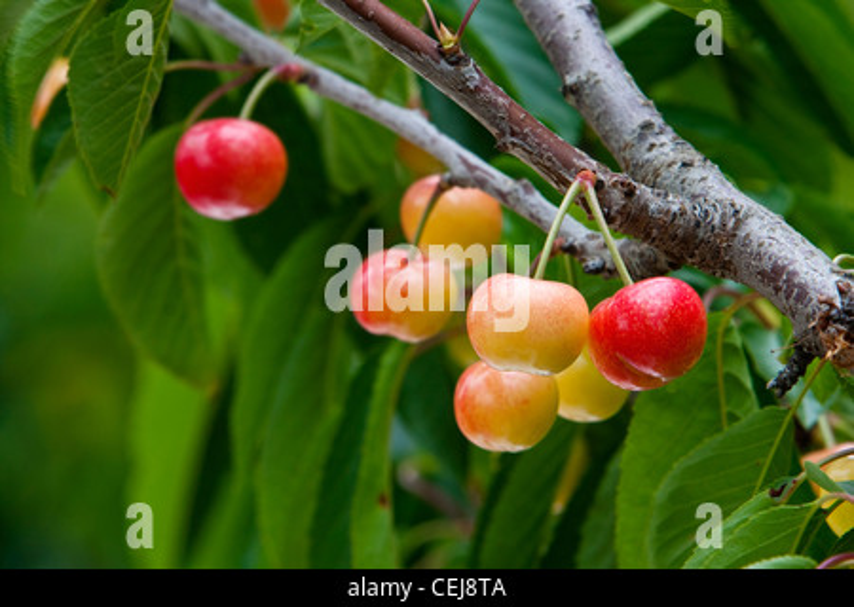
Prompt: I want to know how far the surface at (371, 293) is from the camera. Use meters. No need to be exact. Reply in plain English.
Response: The camera sees the surface at (371, 293) at a depth of 0.36 m.

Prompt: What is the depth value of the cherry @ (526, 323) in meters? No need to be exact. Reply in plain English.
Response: The cherry @ (526, 323) sits 0.29 m from the camera.

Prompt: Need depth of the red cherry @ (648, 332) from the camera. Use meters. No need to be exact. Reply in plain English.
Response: The depth at the red cherry @ (648, 332) is 0.29 m.

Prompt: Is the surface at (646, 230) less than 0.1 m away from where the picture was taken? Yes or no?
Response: no

